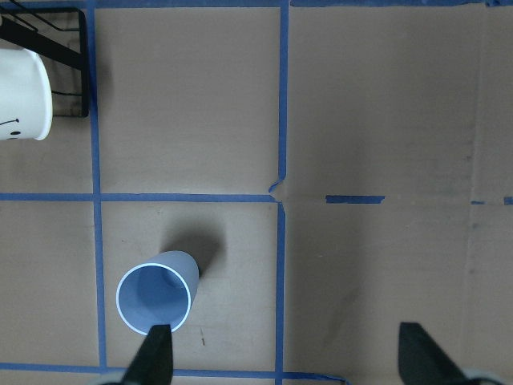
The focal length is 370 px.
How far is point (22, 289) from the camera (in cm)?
49.9
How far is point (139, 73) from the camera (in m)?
0.47
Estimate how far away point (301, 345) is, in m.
0.49
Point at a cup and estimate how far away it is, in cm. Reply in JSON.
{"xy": [155, 293], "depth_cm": 46.2}
